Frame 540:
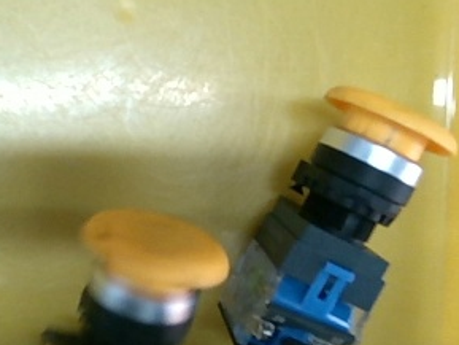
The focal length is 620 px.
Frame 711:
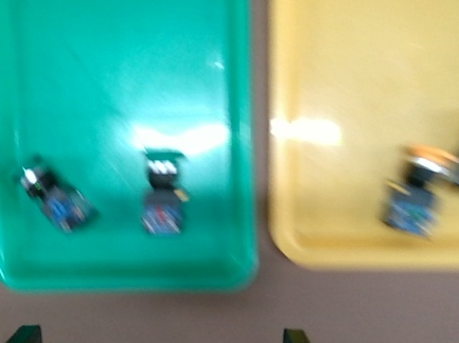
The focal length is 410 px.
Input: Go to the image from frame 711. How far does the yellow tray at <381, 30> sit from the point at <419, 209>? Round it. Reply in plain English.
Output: Between the point at <419, 209> and the yellow tray at <381, 30>, the distance is 17cm.
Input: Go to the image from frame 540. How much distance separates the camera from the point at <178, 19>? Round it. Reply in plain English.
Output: The point at <178, 19> is at a depth of 19cm.
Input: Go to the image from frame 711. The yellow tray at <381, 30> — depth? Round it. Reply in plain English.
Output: Along the camera's viewing axis, the yellow tray at <381, 30> is 40cm out.
